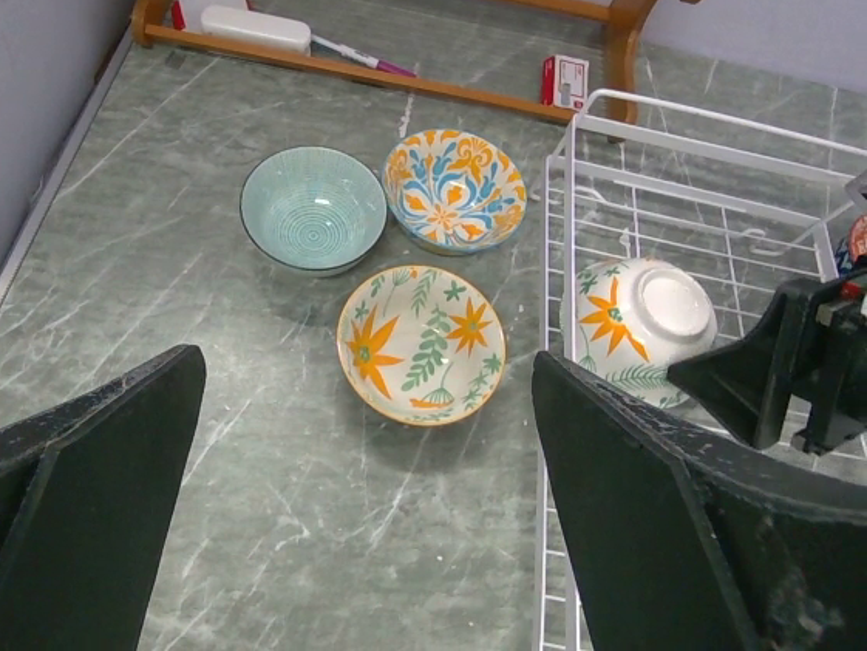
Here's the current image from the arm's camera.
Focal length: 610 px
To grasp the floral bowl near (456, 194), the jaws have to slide right.
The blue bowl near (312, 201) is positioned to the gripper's left.
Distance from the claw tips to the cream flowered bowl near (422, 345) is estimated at thirty-three centimetres.
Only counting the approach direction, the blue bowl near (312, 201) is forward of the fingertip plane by twenty-nine centimetres.
